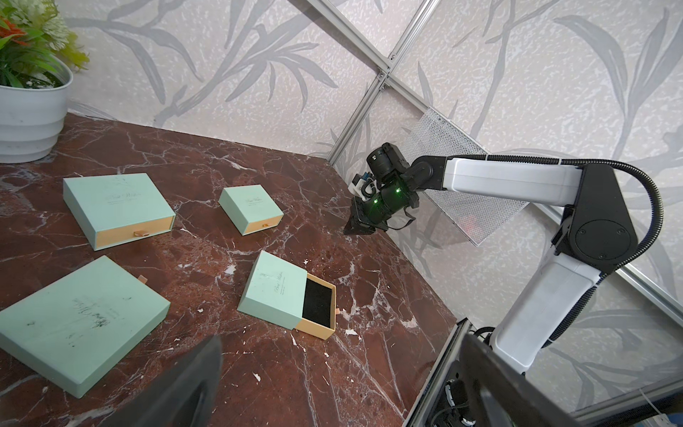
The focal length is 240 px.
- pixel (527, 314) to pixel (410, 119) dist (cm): 64.2
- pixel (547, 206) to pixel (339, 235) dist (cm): 52.6
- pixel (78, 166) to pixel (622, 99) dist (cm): 105.1
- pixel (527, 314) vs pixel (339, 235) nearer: pixel (527, 314)
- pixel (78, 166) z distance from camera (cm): 36.7
